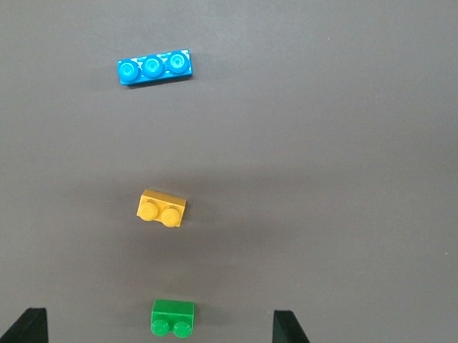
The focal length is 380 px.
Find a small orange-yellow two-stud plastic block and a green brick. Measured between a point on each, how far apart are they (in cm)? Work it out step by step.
Small orange-yellow two-stud plastic block: pixel (162, 208), depth: about 52.1 cm
Green brick: pixel (170, 316), depth: about 56.0 cm
Gap in the image plane: about 16.3 cm
Depth gap = 56.0 - 52.1 = 3.9 cm
Total distance = sqrt(gap in the image plane^2 + depth gap^2) = sqrt(16.3^2 + 3.9^2) = 16.8 cm
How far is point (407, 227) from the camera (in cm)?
55.4
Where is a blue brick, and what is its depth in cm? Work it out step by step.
Pixel: (173, 65)
Opposite edges: (119, 73), (192, 62)
Size in pixels = sqrt((192 - 119)^2 + (73 - 62)^2) = 74 px
Physical size: about 9.3 cm
Depth = focal length * physical size / size in pixels = 380 * 9.3 / 74 = 47.8 cm
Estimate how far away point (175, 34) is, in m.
0.514
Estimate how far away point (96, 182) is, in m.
0.559
